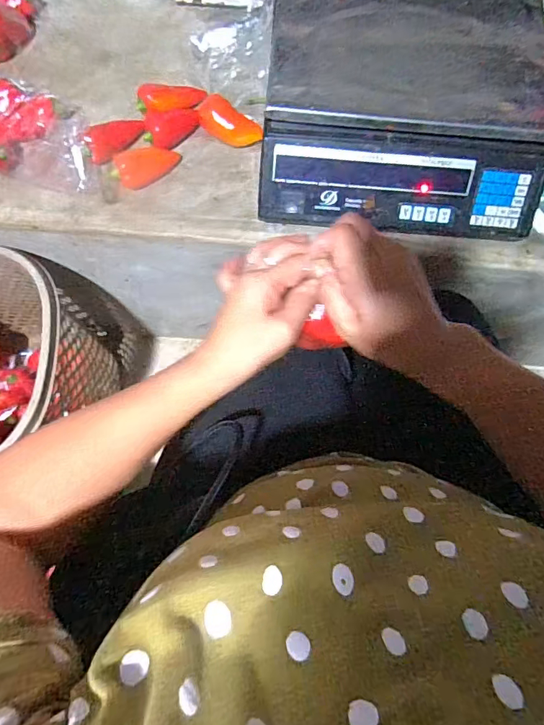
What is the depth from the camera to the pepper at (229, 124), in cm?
60.4
